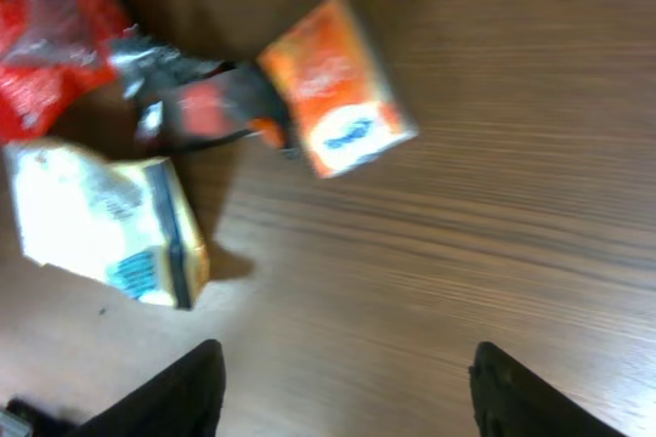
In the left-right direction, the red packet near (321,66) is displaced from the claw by 1.3cm left.
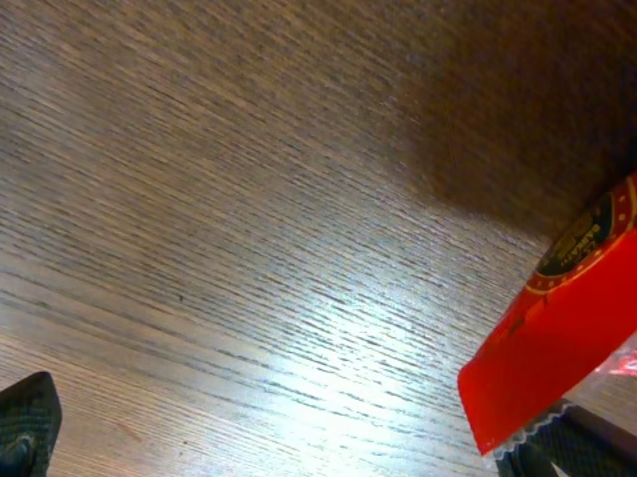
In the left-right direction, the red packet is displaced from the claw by 5.7cm right.
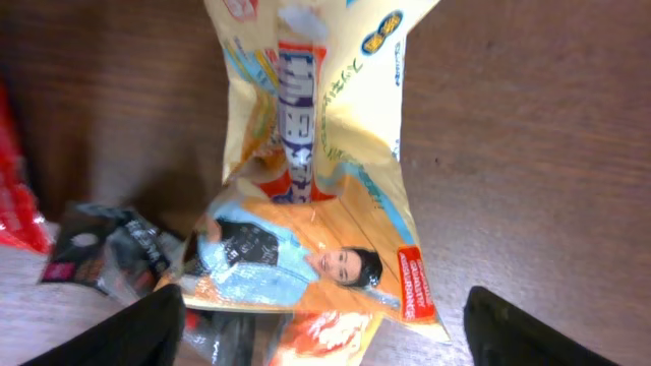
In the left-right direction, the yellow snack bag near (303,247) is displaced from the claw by 0.7cm left.
